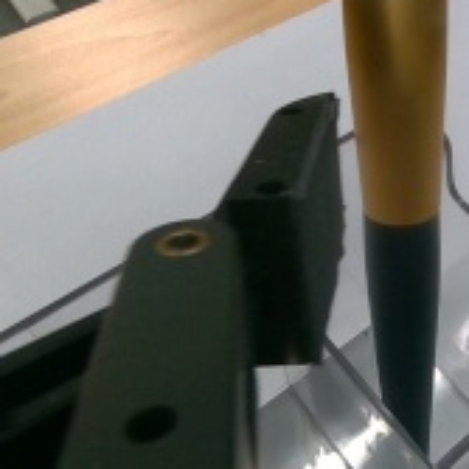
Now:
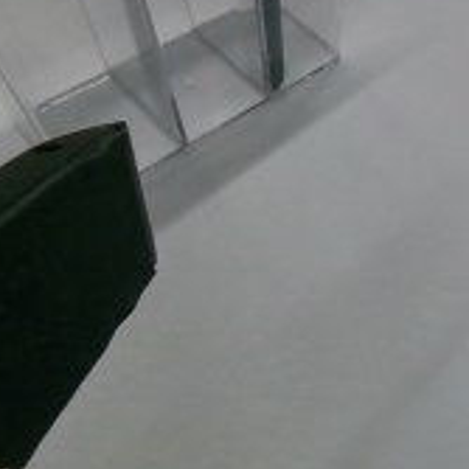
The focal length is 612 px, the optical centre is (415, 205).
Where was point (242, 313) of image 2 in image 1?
out of view
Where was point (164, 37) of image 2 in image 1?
out of view
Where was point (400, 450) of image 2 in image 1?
out of view
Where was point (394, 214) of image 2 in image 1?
out of view
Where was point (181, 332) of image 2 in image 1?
out of view
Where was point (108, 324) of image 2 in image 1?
on the gripper
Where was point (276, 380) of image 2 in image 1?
out of view
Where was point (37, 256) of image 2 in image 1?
on the gripper
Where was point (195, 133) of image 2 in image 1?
out of view
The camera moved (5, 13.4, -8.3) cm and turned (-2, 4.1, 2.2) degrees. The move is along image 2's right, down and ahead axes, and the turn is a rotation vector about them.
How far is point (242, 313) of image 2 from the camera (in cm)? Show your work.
In image 1: out of view, so can't triangulate
Depth by eye ≈ 20.6 cm
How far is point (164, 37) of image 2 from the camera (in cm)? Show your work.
In image 1: out of view, so can't triangulate
Depth by eye ≈ 19.8 cm
